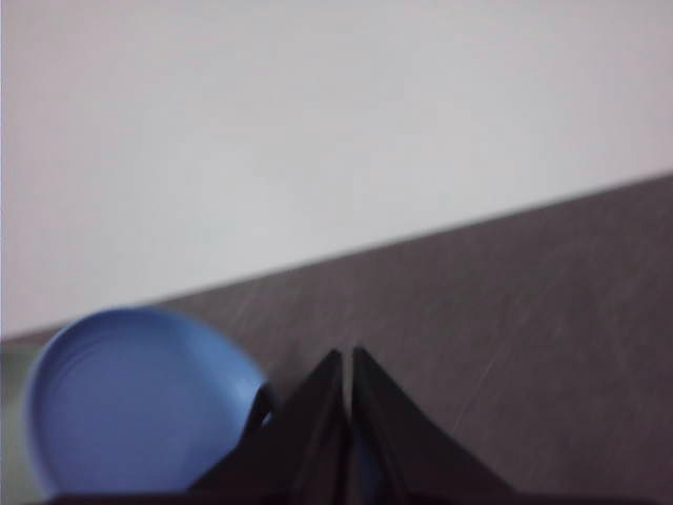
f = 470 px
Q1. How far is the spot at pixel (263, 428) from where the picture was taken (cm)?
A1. about 8.3 cm

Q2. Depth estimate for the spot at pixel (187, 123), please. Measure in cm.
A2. about 68.0 cm

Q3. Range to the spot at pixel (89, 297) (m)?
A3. about 0.811 m

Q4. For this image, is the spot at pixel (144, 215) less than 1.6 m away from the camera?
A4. yes

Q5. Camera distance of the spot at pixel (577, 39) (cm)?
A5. about 59.8 cm

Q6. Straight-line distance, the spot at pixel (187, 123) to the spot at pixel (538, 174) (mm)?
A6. about 505 mm

